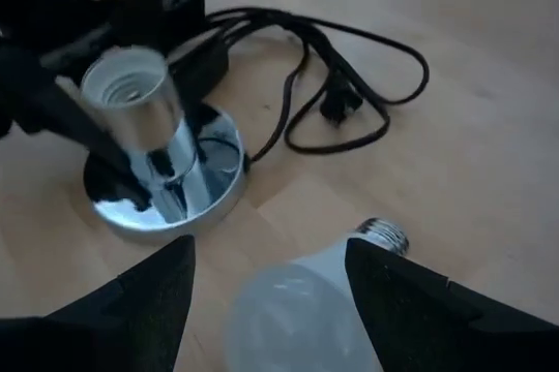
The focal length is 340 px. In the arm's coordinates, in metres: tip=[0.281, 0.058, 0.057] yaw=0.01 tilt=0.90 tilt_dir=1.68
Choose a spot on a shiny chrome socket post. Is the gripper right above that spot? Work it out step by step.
Shiny chrome socket post: pixel (187, 168)
Where the gripper would land: (278, 292)
Error right in the image ≈ -0.047 m
Error up in the image ≈ 0.066 m
Image right, in the arm's axes = (cos(yaw), sin(yaw)) = (cos(0.01), sin(0.01)) = (1.000, 0.010)
Image up, in the arm's axes = (-sin(yaw), cos(yaw)) = (-0.010, 1.000)
Move = error right * image right + error up * image up = -0.047 * (1.000, 0.010) + 0.066 * (-0.010, 1.000) = (-0.048, 0.066) m
Goal = tip + move = (0.281, 0.058) + (-0.048, 0.066) = (0.233, 0.124) m
Length of the move = sqrt((-0.048)^2 + 0.066^2) = 0.082 m
Lined up (within 0.02 m)? 0.082 >= 0.02, so no
